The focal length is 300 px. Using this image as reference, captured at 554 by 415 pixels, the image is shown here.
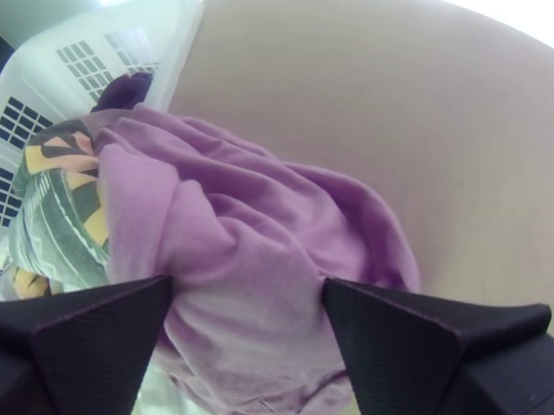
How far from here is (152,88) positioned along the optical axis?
0.247 meters

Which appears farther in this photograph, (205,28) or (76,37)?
(76,37)

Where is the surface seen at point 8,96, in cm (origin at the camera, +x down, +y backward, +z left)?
(-20.3, -35.1, 47.0)

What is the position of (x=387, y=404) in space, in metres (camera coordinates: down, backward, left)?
(0.055, -0.068, -0.033)

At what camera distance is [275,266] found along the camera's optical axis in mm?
108

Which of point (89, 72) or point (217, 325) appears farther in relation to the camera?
point (89, 72)

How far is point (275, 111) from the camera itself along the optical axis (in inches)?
9.56

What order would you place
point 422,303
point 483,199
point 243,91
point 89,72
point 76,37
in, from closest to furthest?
point 422,303 → point 483,199 → point 243,91 → point 76,37 → point 89,72

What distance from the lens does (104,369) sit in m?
0.060

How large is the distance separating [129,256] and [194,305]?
3.2 centimetres

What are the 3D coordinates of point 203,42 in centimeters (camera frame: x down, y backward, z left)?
(-17.3, -27.6, 7.3)

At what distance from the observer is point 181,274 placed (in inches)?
4.26

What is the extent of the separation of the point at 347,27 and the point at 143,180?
0.865 ft

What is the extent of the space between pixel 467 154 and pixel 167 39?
388 mm

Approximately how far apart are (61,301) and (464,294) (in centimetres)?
23.8

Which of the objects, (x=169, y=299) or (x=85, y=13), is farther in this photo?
(x=85, y=13)

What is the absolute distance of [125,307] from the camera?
0.236 feet

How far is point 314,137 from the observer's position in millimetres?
233

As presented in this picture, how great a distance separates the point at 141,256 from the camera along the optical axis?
0.349ft

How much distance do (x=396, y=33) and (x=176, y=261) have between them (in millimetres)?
304

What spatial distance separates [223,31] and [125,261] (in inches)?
10.64

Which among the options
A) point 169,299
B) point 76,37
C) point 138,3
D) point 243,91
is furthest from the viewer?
point 76,37

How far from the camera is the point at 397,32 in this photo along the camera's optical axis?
0.263m
